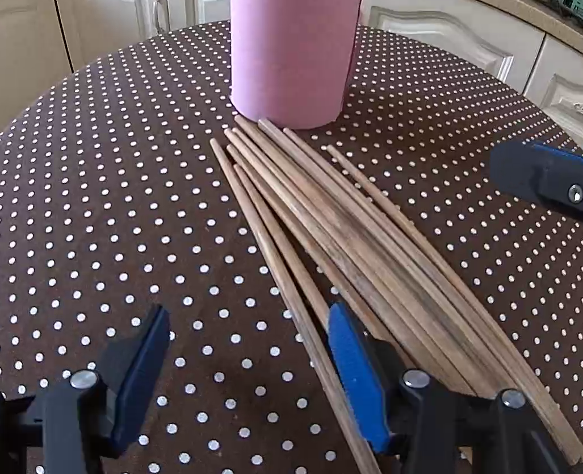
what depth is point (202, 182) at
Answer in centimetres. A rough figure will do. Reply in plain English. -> Point (202, 182) has a depth from the camera of 18 centimetres.
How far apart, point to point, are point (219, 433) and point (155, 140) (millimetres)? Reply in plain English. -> The direct distance between point (219, 433) and point (155, 140) works out to 171 millimetres.
